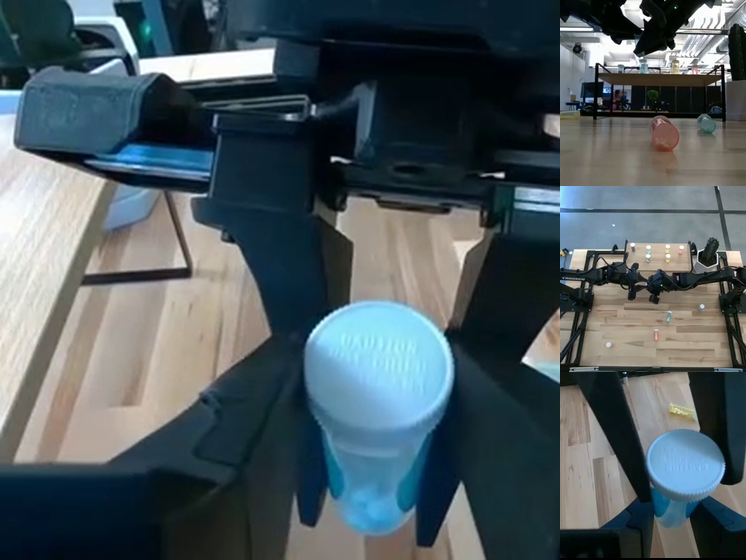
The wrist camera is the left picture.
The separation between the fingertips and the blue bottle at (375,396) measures 0.021 metres.
